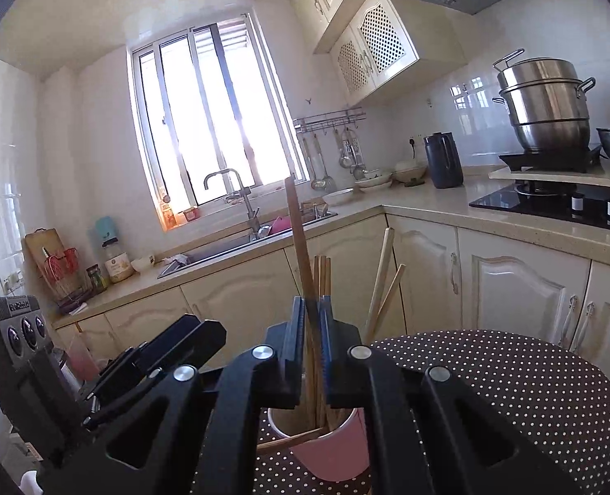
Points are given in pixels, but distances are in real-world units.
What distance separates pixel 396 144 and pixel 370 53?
2.236 feet

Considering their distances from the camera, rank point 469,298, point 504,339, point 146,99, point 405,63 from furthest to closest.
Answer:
point 146,99 > point 405,63 > point 469,298 > point 504,339

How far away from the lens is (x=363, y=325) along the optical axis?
1.076 m

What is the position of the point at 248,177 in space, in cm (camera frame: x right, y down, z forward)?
(-35.1, -42.9, 150.5)

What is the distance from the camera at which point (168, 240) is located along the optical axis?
1.358 metres

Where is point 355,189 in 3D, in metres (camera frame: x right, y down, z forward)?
(0.298, -0.341, 1.447)

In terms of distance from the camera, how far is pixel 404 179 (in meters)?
1.355

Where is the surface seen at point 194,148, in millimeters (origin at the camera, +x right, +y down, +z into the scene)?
(-697, -612, 1396)

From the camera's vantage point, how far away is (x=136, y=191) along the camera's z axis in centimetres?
125.1

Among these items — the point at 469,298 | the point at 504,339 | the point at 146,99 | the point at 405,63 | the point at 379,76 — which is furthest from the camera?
the point at 146,99

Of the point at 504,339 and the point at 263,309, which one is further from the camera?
the point at 263,309

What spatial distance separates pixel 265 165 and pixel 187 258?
2.401 ft

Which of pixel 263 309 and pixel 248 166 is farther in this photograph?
pixel 248 166

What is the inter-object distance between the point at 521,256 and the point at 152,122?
6.242 feet

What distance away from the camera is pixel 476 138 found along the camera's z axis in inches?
37.56

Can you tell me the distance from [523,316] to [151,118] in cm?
201.8

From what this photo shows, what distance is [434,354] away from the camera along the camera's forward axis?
0.310 meters

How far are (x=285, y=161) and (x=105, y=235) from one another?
121.2 cm

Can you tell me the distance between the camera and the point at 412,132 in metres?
1.386

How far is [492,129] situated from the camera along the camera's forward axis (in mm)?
835

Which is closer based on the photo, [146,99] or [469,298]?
[469,298]

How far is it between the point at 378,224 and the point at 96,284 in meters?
1.473

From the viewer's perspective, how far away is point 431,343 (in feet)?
1.091
